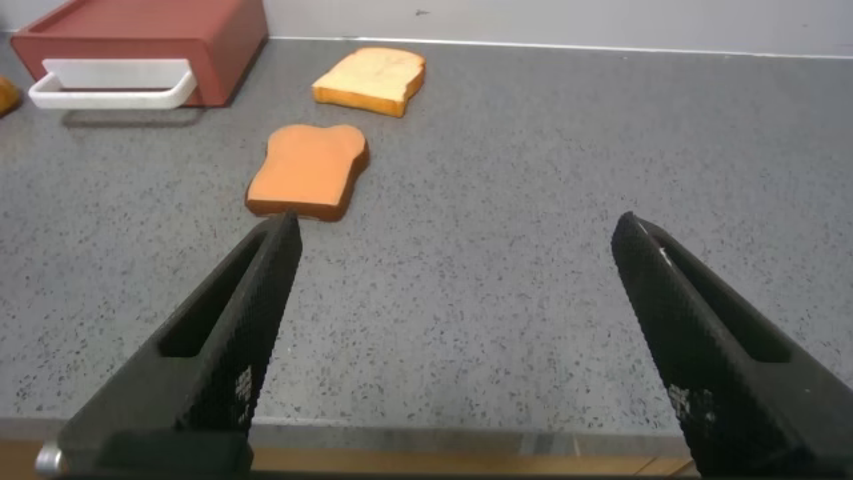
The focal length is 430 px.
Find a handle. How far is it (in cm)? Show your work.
Position in the image: (111, 74)
Opposite edges: (36, 84), (196, 84)
Span in pixels = 196 − 36 = 160 px
Physical span ≈ 15.5 cm
Distance = focal length × physical span ÷ span in pixels = 430 × 15.5 ÷ 160 = 41.7 cm
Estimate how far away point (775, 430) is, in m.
0.064
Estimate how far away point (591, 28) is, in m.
0.616
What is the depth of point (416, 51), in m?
0.611
